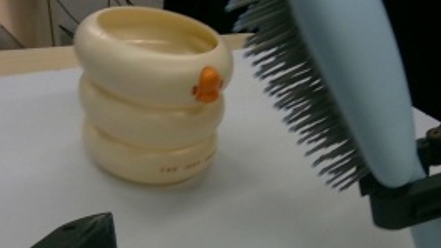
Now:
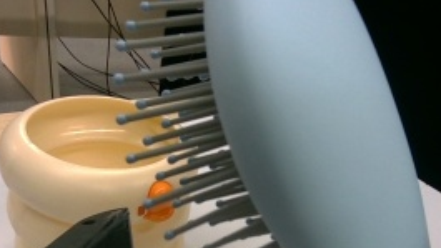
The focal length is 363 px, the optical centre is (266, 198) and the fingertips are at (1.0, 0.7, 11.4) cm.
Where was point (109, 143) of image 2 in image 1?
[159, 44]
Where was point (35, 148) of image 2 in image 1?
[109, 37]
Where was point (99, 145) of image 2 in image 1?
[152, 44]
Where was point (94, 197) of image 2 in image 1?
[157, 78]
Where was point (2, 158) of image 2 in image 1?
[79, 47]
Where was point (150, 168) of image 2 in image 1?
[201, 56]
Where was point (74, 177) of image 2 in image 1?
[142, 59]
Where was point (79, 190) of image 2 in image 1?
[145, 72]
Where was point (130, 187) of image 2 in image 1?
[186, 70]
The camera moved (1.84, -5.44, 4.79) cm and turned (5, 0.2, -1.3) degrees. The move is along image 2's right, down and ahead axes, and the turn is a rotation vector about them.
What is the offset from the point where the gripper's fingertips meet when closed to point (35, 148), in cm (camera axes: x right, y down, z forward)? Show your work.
Same point in image 1: (109, 37)
Lens distortion: small
With the camera's turn undone = (109, 37) rotated by (-5, -0.2, 1.3) degrees = (116, 70)
Shift in x = 116 − 35 = 81 px
Pixels from centre = 116 − 266 = -150 px
Depth = (focal length × move right − pixels from centre × move ahead) / shift = (363 × 1.84 − (-150) × 4.79) / 81 = (667.92 − (-718.5)) / 81 = 1386.42 / 81 = 17.1 cm
Right of the camera = (x − centre x) × depth / focal length = (35 − 266) × 17.1 / 363 = -10.9 cm
Down from the camera = (y − centre y) × depth / focal length = (148 − 198) × 17.1 / 363 = -2.4 cm
Offset = (right, down, depth) − fingertips = (-10.9, -2.4, 17.1) − (1.0, 0.7, 11.4) = (-11.9, -3.1, 5.7) cm
Would closing now pinch that exact spot? no
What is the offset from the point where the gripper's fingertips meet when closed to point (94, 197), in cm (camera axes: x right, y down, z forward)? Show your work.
Same point in image 1: (157, 78)
Lens distortion: small
With the camera's turn undone = (157, 78) rotated by (-5, -0.2, 1.3) degrees = (161, 110)
Shift in y = 110 − 197 = -87 px
Pixels from centre = 110 − 198 = -88 px
Depth = (focal length × move down − pixels from centre × move ahead) / shift = (363 × (-5.44) − (-88) × 4.79) / (-87) = (-1974.72 − (-421.52)) / (-87) = -1553.2 / (-87) = 17.9 cm
Right of the camera = (x − centre x) × depth / focal length = (94 − 266) × 17.9 / 363 = -8.5 cm
Down from the camera = (y − centre y) × depth / focal length = (197 − 198) × 17.9 / 363 = 0.0 cm
Offset = (right, down, depth) − fingertips = (-8.5, 0.0, 17.9) − (1.0, 0.7, 11.4) = (-9.5, -0.7, 6.5) cm
Would closing now pinch that exact spot? no
